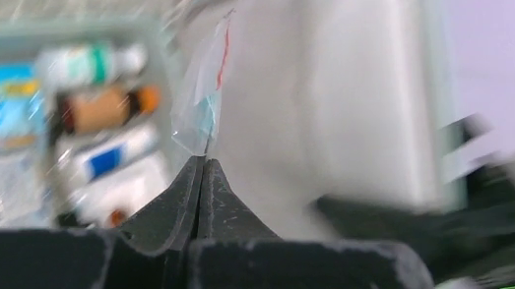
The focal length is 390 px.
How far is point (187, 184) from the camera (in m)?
0.113
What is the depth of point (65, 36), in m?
0.400
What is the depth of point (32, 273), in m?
0.032
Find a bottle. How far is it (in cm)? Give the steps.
Position in the image: (70, 66)
Opposite edges: (38, 72), (147, 54)
Size in pixels = sqrt((147 - 38)^2 + (72 - 54)^2) = 110 px
Real size ≈ 12.1 cm
Distance from the camera = focal length * real size / size in pixels = 390 * 12.1 / 110 = 42.9 cm
